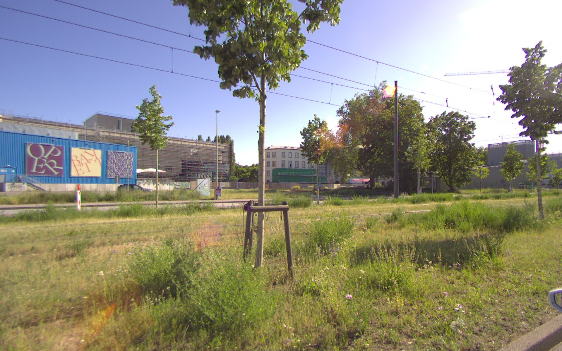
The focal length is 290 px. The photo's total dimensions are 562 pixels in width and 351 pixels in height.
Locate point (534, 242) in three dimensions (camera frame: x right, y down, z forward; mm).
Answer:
(5899, 1468, 6760)

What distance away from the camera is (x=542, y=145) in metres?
9.69

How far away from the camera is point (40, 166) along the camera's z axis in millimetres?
41360

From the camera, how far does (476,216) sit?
9.42 m

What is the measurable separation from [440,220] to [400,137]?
3676cm

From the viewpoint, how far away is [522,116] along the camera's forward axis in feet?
31.7

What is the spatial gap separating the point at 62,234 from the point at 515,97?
14.6m

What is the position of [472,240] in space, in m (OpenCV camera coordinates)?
(4.23, 1.36, 6.44)

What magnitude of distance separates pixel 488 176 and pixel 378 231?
79.4 meters

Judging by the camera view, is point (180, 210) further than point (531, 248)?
Yes

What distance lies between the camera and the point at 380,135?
4265 cm

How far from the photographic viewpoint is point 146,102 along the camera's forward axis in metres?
14.6

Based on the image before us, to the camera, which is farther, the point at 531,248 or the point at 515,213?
the point at 515,213

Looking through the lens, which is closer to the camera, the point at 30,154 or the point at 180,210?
the point at 180,210

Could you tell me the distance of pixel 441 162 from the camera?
6160 cm

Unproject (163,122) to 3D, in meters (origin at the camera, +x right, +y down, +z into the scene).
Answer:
(-6.11, -2.70, 14.74)

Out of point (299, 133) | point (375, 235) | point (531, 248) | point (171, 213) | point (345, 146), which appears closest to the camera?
point (531, 248)

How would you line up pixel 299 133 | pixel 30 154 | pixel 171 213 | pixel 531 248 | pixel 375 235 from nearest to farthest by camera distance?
pixel 531 248 → pixel 375 235 → pixel 171 213 → pixel 299 133 → pixel 30 154

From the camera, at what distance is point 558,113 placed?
902 cm

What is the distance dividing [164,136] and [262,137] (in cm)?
1311

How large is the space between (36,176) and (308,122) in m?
42.7

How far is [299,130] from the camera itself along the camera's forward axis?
20.7m

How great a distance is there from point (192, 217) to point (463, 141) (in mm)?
59631
